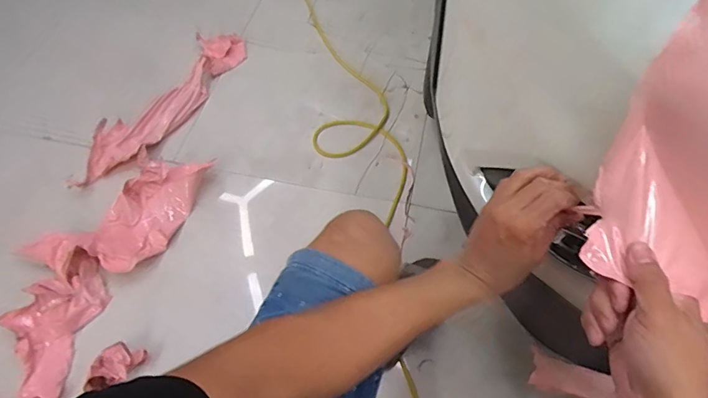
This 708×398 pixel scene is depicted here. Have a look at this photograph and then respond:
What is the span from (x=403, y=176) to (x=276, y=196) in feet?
1.055

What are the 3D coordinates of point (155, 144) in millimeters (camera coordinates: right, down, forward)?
(-546, -150, 1237)

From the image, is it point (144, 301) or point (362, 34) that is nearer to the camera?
point (144, 301)

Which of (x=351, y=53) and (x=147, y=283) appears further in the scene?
(x=351, y=53)

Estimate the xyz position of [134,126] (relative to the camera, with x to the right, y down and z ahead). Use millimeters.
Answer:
(-605, -199, 1239)

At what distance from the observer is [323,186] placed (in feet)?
3.717

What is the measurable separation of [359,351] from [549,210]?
0.197m

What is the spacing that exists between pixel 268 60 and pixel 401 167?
59.5cm

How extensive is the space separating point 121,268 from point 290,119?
57.1 centimetres

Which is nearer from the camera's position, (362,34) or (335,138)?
(335,138)

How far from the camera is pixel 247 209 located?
1085mm

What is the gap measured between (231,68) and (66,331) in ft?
2.796

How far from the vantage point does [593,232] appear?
1.175 ft

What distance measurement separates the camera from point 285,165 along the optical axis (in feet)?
3.809

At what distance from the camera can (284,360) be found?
346 mm

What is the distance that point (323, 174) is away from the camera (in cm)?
114.6

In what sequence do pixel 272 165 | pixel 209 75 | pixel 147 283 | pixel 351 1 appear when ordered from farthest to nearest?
pixel 351 1, pixel 209 75, pixel 272 165, pixel 147 283

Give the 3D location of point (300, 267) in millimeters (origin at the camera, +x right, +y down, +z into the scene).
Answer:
(-53, 68, 447)

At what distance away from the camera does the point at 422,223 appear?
1.046 metres

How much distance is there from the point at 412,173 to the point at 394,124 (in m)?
0.162

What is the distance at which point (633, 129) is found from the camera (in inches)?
13.42

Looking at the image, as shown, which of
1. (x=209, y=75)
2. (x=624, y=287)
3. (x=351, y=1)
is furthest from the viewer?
(x=351, y=1)

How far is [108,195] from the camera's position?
1159mm
